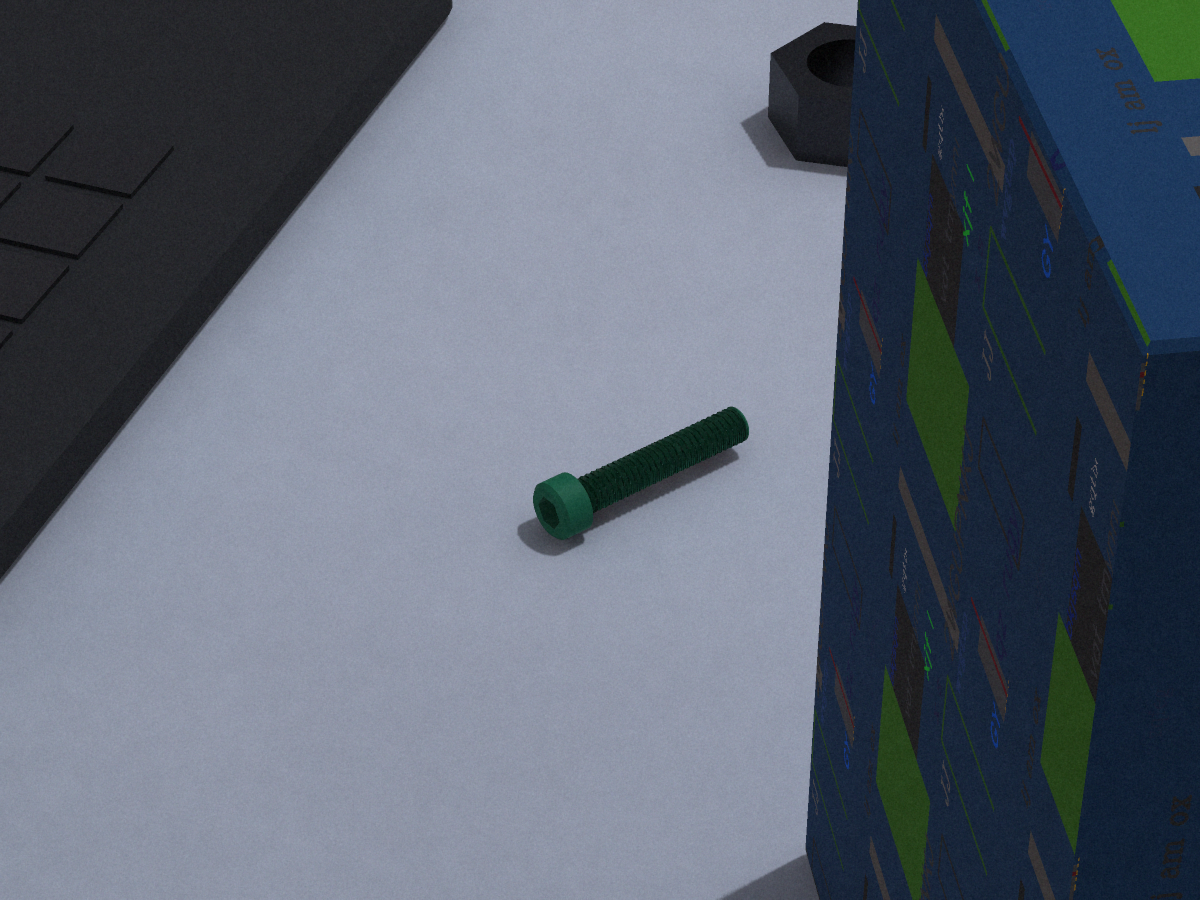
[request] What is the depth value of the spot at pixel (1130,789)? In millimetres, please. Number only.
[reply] 283
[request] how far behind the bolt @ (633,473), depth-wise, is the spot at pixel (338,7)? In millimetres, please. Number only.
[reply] 98
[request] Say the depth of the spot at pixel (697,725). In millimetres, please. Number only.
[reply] 448
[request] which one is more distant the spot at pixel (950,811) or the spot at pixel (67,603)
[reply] spot at pixel (67,603)
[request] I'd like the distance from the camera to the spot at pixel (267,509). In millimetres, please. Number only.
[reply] 485
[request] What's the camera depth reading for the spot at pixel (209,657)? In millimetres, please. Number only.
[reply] 459
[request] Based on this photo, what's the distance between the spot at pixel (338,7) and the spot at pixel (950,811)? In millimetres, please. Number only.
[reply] 284
